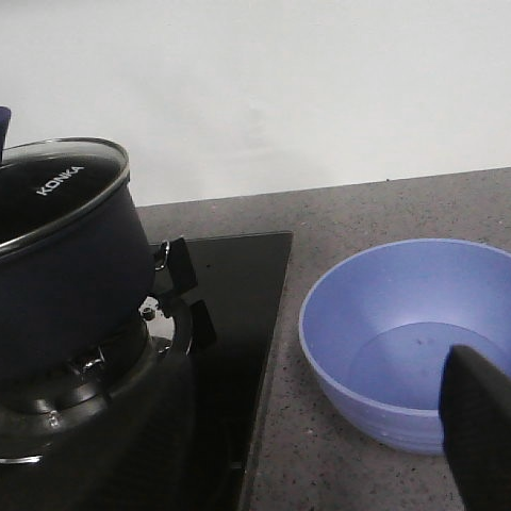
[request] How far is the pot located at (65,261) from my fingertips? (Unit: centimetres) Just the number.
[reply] 23
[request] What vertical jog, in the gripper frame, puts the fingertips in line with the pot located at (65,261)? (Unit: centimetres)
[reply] down by 4
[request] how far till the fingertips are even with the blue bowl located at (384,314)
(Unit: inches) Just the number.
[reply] 9
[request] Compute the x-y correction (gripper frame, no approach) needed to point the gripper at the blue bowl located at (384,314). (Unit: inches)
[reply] right by 2; down by 4
